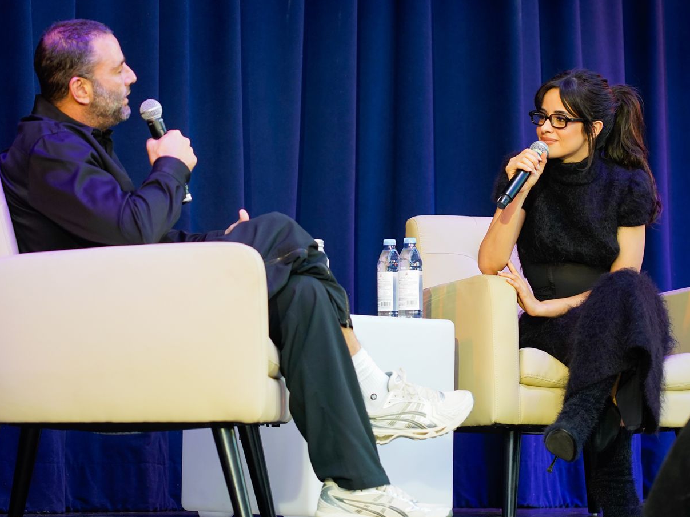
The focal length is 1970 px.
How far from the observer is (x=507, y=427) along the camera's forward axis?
4.70 m

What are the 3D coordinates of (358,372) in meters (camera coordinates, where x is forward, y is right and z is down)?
(3.72, 0.02, 0.21)

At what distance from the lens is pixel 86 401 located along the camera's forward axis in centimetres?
337

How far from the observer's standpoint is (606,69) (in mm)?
7218

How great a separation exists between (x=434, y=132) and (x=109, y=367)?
3503mm

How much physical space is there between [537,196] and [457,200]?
1.44 m

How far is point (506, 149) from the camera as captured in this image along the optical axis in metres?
6.67

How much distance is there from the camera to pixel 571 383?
4.20 metres

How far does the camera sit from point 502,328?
462 centimetres

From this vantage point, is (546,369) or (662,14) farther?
(662,14)

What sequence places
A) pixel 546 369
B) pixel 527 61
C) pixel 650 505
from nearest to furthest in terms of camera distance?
pixel 650 505, pixel 546 369, pixel 527 61

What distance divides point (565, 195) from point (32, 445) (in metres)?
1.67

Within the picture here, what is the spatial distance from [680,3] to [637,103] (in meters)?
2.53

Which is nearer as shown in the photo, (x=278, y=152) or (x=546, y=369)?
(x=546, y=369)

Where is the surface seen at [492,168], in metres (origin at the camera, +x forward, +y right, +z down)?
(6.71, 0.50, -0.31)

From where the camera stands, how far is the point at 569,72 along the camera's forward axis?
5.22 meters

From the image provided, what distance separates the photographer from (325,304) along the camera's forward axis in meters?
3.52

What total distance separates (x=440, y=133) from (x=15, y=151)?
3172mm

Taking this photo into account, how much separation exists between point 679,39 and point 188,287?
4619 millimetres

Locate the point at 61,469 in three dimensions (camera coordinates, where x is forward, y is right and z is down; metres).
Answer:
(5.07, -0.73, 0.54)

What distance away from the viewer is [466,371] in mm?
4798

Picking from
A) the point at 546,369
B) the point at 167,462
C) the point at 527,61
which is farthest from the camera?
the point at 527,61

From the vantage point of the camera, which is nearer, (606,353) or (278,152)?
(606,353)
